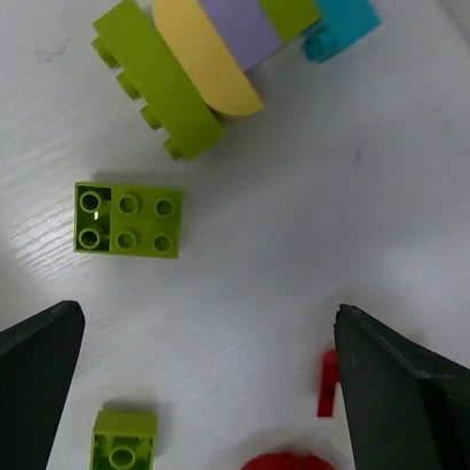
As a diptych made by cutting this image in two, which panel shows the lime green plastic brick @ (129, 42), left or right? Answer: Left.
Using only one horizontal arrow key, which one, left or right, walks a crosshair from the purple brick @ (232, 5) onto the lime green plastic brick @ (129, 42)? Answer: Left.
